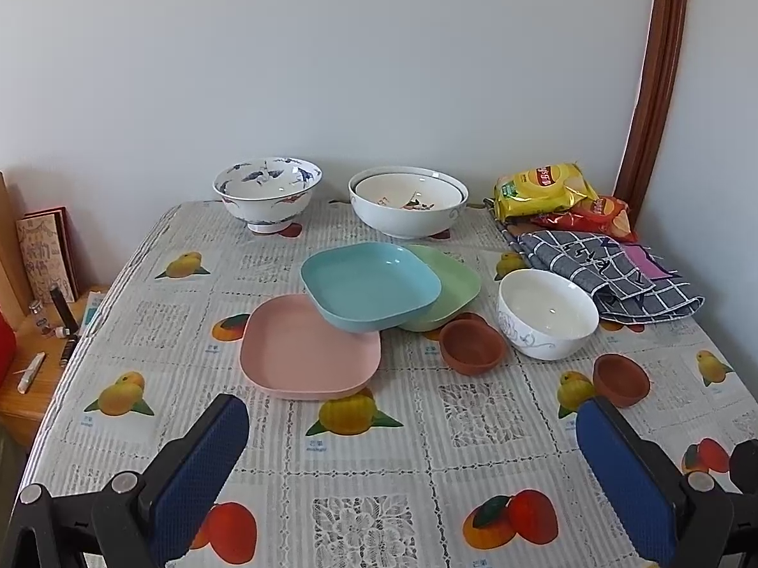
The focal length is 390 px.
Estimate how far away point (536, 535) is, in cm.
26.5
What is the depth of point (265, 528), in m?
0.247
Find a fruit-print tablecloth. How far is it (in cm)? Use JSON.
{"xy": [420, 480], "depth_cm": 30.3}
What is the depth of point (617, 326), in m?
0.492
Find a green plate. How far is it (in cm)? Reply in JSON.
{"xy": [452, 282], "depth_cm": 51.1}
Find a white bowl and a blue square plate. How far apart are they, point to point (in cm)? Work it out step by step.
White bowl: pixel (547, 312), depth ≈ 46.9 cm
Blue square plate: pixel (369, 284), depth ≈ 45.0 cm
Gap across the image ≈ 22.0 cm
Depth gap = 46.9 - 45.0 = 1.9 cm
Total distance = √(gap across the image² + depth gap²) = √(22.0² + 1.9²) = 22.1 cm
